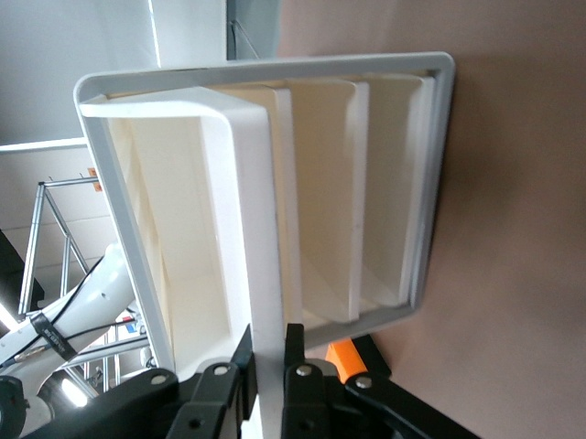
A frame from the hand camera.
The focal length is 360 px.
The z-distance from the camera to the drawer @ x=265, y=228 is 122 millimetres.
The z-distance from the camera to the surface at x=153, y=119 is 283 millimetres.
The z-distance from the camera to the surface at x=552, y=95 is 238 millimetres.
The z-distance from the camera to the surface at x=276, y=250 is 126 millimetres.
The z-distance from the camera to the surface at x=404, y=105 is 328 millimetres.
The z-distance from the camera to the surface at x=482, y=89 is 288 millimetres.
